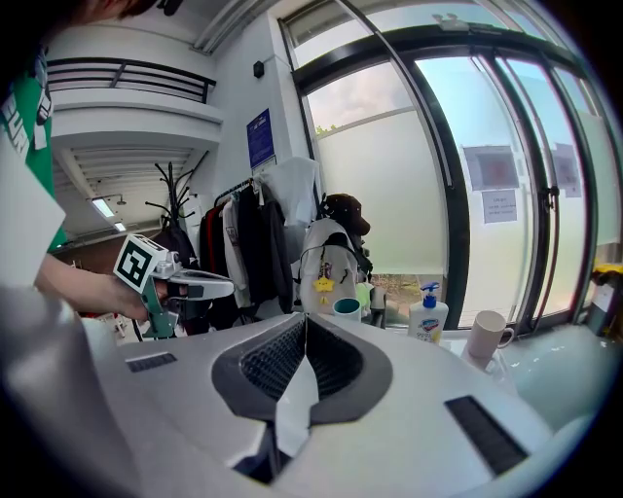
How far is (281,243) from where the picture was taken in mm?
811

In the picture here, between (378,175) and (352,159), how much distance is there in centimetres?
25.0

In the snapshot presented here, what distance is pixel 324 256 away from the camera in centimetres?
69.3

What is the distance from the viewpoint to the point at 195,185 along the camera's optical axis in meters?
2.01

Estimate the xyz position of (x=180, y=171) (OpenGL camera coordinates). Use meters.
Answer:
(-2.534, 1.443, -2.145)

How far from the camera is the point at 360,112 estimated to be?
93.0cm

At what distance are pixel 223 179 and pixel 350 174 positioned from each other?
137.5 cm

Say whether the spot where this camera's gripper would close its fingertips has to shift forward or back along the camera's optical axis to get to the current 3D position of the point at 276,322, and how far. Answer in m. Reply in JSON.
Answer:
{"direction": "back", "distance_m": 0.019}

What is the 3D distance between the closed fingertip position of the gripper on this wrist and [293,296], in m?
0.75

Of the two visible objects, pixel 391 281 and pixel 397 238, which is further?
pixel 391 281

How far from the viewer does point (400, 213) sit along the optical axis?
3.157ft

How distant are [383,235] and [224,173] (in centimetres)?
173.7

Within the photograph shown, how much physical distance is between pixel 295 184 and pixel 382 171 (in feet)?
2.25

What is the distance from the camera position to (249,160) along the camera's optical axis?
3.803 ft

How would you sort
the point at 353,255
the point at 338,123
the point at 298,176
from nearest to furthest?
the point at 353,255 → the point at 298,176 → the point at 338,123

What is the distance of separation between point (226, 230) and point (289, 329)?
0.89 meters

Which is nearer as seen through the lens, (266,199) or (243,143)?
(266,199)

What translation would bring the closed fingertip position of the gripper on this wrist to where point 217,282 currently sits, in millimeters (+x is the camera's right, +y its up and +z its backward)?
(-139, -7, -100)

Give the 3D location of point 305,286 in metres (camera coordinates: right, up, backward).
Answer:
(-0.021, -0.190, -0.655)

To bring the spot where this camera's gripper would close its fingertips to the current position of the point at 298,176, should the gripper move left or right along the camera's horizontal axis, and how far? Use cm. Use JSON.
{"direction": "left", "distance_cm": 5.6}

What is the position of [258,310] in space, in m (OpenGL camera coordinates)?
(-0.444, -0.571, -1.171)

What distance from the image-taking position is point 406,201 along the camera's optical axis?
0.92m

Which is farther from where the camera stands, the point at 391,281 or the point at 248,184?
the point at 391,281

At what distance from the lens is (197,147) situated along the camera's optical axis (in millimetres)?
1378

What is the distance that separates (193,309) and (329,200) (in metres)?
0.72

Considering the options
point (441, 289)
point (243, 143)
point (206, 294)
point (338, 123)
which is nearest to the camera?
point (206, 294)

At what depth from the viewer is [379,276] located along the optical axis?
3.830 ft
